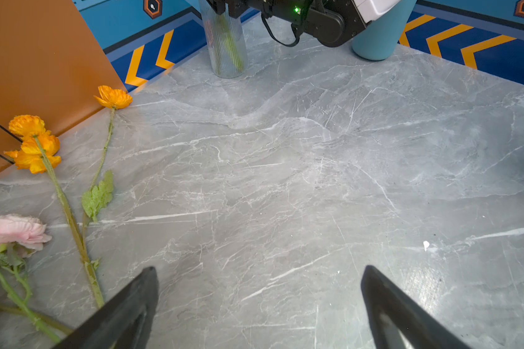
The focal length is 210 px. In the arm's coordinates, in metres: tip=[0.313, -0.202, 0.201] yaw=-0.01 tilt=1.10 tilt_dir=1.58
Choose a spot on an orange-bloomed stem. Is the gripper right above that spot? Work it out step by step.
Orange-bloomed stem: pixel (70, 222)
Going straight down, the gripper lands at: (263, 305)
Error right in the picture ≈ -0.276 m
Error up in the picture ≈ 0.095 m
Picture right, in the arm's axes = (cos(yaw), sin(yaw)) = (cos(-0.01), sin(-0.01)) = (1.000, -0.010)
Picture up, in the arm's axes = (-sin(yaw), cos(yaw)) = (0.010, 1.000)
Move = error right · picture right + error up · picture up = -0.276 · (1.000, -0.010) + 0.095 · (0.010, 1.000) = (-0.275, 0.098) m
Goal = tip + move = (0.313, -0.202) + (-0.275, 0.098) = (0.038, -0.104) m
Length of the move = √((-0.275)² + 0.098²) = 0.292 m
Lined up (within 0.02 m)? 0.292 ≥ 0.02, so no
